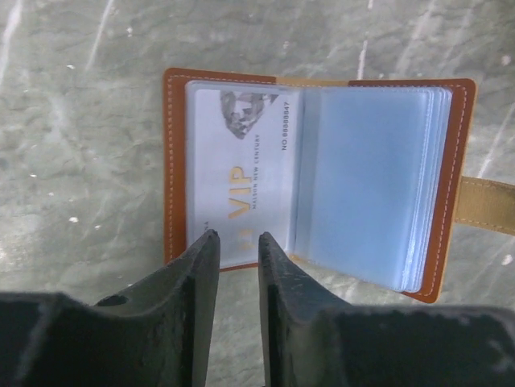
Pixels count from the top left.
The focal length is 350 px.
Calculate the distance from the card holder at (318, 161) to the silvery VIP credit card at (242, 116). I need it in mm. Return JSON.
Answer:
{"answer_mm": 44}
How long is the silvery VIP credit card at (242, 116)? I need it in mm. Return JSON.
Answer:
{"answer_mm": 87}
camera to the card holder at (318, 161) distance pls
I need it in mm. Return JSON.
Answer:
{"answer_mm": 171}
